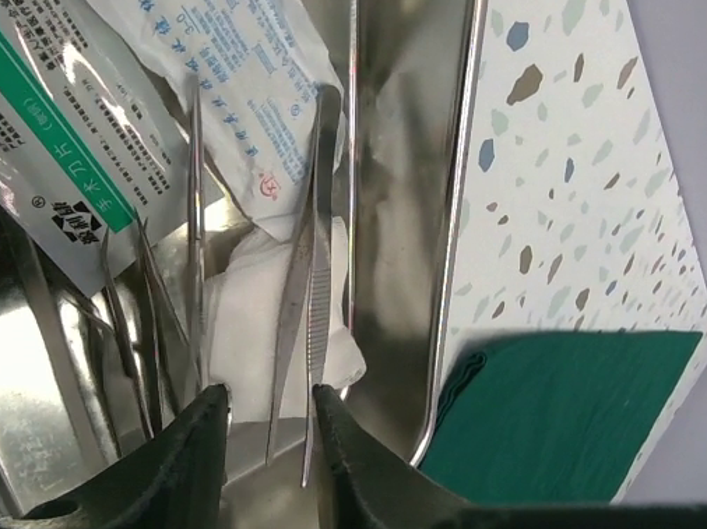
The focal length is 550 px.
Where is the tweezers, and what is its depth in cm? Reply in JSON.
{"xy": [309, 278], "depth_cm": 18.5}
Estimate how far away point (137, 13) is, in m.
0.126
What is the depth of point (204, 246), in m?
0.169
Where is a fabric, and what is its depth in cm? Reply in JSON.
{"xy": [548, 415], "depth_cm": 44.8}
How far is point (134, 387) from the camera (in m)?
0.180
